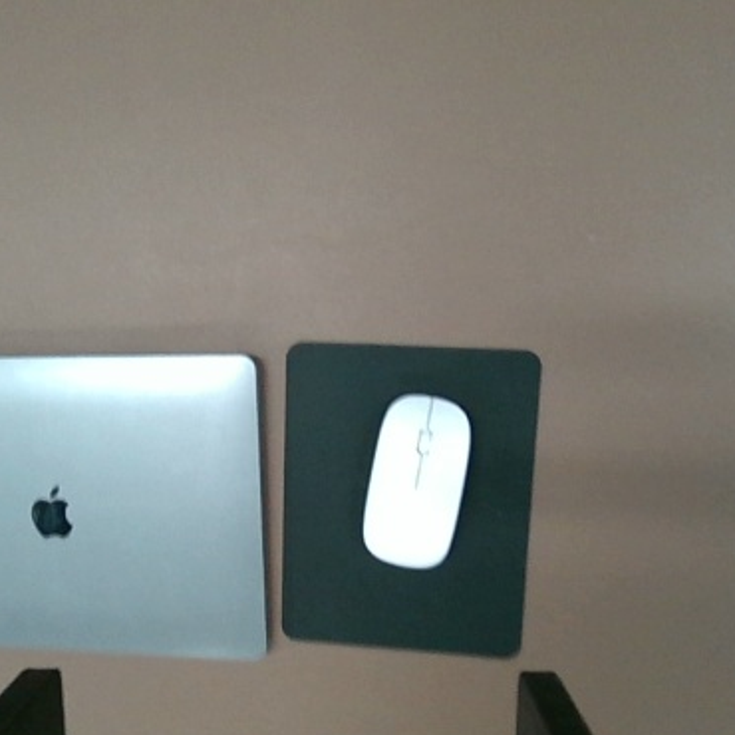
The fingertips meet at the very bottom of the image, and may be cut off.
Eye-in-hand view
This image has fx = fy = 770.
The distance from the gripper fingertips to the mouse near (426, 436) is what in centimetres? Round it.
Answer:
33 centimetres
